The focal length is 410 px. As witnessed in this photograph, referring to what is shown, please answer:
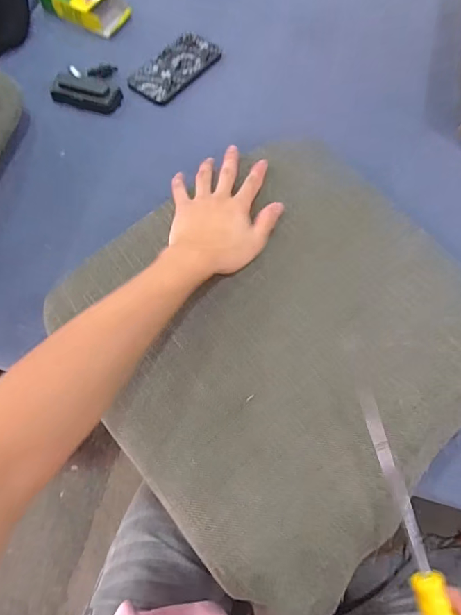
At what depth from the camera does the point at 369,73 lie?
708mm

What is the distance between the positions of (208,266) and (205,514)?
240mm

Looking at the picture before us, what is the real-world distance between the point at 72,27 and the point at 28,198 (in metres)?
0.366

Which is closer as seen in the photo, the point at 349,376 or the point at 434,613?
the point at 434,613

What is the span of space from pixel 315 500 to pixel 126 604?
23.4 cm

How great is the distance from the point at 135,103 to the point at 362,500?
0.632 m

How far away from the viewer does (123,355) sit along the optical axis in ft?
1.106

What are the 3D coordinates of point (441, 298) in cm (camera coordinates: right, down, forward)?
(24.5, -1.1, 47.9)

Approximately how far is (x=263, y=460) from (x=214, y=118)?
51.8 centimetres

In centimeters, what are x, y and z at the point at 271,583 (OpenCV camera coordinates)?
(3.7, 24.9, 37.3)

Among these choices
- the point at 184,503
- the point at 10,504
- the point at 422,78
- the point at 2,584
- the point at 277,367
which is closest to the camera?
the point at 10,504

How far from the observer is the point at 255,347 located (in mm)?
448

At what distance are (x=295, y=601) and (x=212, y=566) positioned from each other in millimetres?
79

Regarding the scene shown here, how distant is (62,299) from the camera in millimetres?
463

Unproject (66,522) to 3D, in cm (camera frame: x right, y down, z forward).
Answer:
(-42.2, 55.3, 106.4)

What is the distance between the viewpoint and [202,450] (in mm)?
409

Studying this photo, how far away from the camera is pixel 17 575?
3.286ft

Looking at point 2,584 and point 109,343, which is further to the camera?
point 2,584

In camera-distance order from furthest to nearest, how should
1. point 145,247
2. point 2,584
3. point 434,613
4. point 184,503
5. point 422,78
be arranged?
point 2,584
point 422,78
point 145,247
point 184,503
point 434,613

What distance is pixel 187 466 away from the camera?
1.328ft

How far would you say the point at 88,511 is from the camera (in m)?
1.079

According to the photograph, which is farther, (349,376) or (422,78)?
(422,78)

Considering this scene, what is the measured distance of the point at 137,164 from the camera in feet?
2.041
